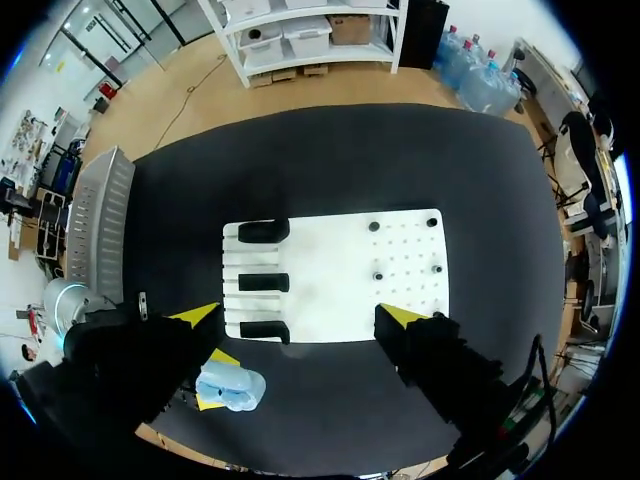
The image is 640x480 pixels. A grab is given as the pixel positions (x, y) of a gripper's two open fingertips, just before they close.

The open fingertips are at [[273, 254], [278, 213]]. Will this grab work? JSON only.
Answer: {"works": true}

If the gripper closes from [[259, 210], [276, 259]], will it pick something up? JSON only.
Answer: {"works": true}

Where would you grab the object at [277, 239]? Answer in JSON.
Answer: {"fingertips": [[267, 253], [268, 215]]}

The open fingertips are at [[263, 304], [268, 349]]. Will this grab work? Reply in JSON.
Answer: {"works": true}

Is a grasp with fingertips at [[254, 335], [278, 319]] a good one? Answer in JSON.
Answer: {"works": false, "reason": "too_narrow"}

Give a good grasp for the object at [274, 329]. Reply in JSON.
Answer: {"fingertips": [[268, 312], [269, 343]]}

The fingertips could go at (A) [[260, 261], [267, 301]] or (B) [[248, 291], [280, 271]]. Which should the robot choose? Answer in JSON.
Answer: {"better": "A", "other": "too_narrow"}

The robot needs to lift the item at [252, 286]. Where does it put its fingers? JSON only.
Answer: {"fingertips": [[267, 264], [269, 299]]}

